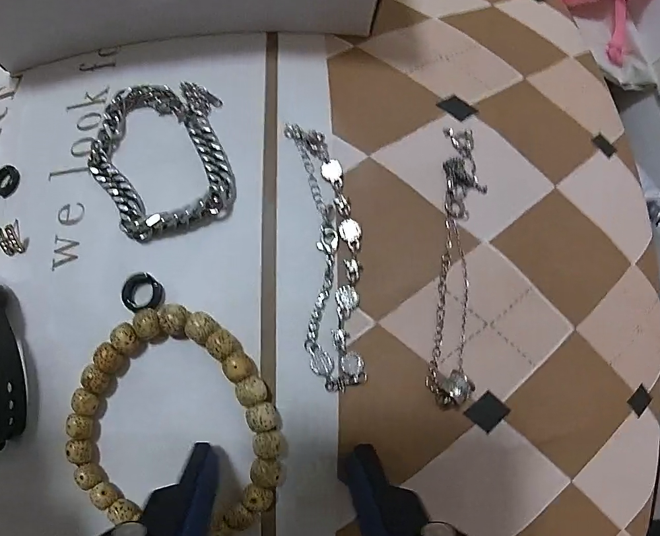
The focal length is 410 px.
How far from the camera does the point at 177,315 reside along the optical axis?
4.66 inches

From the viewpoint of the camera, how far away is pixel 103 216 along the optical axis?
126mm

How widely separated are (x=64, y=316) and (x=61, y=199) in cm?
4.5

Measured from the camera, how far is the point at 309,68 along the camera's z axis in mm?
151

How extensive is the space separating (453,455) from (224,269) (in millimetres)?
96

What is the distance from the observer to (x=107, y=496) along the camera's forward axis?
100mm

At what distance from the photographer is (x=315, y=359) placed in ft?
0.400

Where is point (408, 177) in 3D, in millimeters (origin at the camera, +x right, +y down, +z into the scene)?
(28, -33, 142)

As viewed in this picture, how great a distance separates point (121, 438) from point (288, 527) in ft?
0.200

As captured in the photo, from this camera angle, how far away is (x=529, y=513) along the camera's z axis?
0.383 feet

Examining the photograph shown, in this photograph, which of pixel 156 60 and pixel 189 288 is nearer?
pixel 189 288

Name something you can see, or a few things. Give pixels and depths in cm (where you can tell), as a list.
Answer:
- thick silver chain bracelet (164, 164)
- small gold ring (12, 241)
- silver disc bracelet (338, 259)
- pendant (453, 387): 12.3 cm
- wooden bead bracelet (170, 414)
- open white cardboard box (180, 2)

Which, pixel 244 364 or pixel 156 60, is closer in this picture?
pixel 244 364

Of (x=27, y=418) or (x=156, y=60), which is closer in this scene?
(x=27, y=418)

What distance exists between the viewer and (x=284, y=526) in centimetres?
10.7

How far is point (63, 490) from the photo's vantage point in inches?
3.93

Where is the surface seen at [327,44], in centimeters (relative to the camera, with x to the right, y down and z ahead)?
(0.2, -9.6, 15.6)

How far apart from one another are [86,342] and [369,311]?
93 mm
